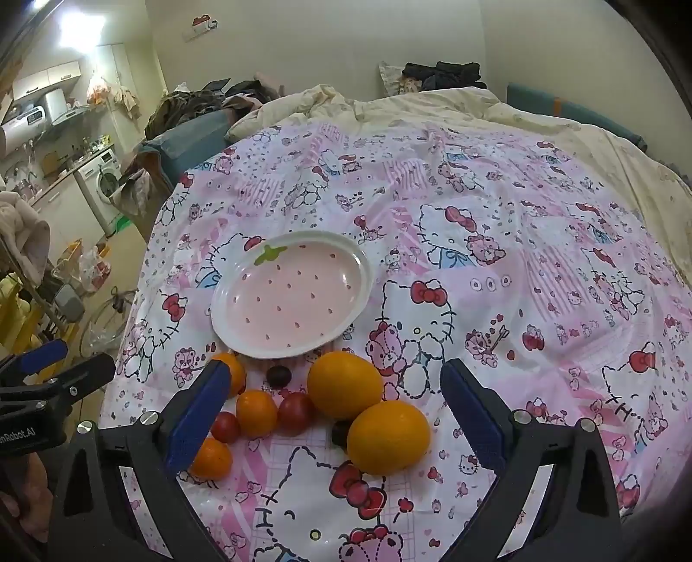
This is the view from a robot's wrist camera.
> What's the length of the vector from the spot at pixel (264,265) to the spot at pixel (520,374), in centimeters? Round it.
About 34 centimeters, straight-line.
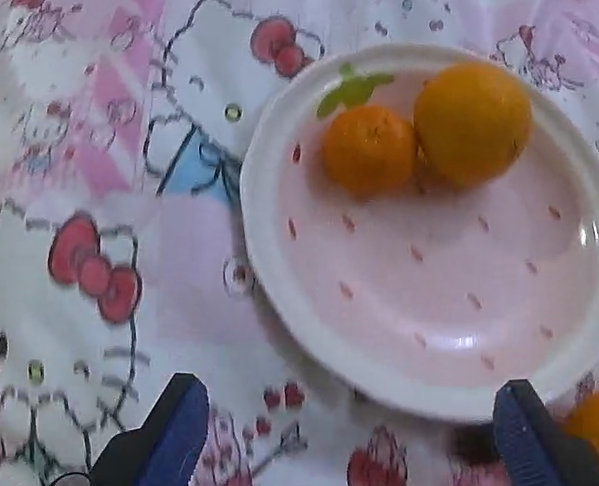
> What's the length of the vector from the spot at pixel (399,161) to the spot at pixel (523,431), in centimeters? Round it.
About 16 centimeters, straight-line.
